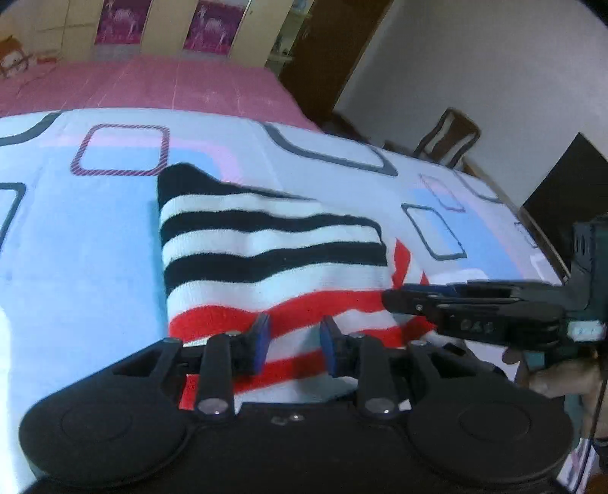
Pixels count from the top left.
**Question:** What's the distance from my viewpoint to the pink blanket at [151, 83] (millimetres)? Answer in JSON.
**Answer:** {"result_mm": 900}

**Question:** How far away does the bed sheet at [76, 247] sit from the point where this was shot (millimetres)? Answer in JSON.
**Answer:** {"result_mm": 157}

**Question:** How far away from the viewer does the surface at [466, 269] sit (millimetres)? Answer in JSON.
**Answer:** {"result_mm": 358}

